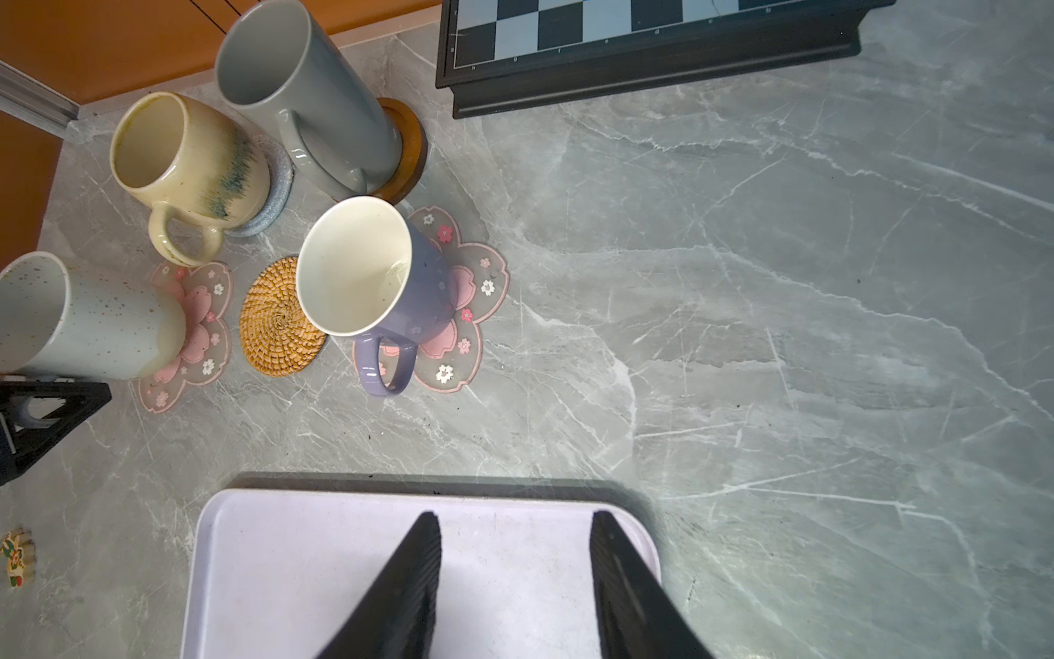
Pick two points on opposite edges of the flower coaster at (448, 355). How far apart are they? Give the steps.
True size ≈ 13.0 cm
Opposite edges: (457, 223), (465, 384)
Apparent size = √((465 - 457)² + (384 - 223)²) = 161 px
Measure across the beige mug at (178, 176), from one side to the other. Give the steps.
True size ≈ 9.5 cm
Opposite edges: (149, 206), (232, 121)
Apparent size = √((232 - 149)² + (206 - 121)²) = 119 px
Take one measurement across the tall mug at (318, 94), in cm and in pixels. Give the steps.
True size ≈ 7.4 cm
Opposite edges: (269, 134), (352, 69)
Apparent size = √((352 - 269)² + (134 - 69)²) = 105 px
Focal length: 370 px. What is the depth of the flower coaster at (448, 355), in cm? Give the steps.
Distance = focal length × true size / apparent size = 370 × 13.0 / 161 = 29.9 cm
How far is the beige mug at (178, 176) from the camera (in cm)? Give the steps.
Distance = focal length × true size / apparent size = 370 × 9.5 / 119 = 29.5 cm
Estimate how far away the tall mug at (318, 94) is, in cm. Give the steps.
Distance = focal length × true size / apparent size = 370 × 7.4 / 105 = 26.1 cm
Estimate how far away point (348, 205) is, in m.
0.249
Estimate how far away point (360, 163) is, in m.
0.309
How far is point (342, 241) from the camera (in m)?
0.265
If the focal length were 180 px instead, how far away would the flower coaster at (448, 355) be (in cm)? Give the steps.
Distance = focal length × true size / apparent size = 180 × 13.0 / 161 = 14.5 cm
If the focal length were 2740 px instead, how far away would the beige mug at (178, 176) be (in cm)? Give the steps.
Distance = focal length × true size / apparent size = 2740 × 9.5 / 119 = 218.7 cm
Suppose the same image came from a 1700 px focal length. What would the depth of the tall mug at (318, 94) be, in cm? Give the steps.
Distance = focal length × true size / apparent size = 1700 × 7.4 / 105 = 119.8 cm
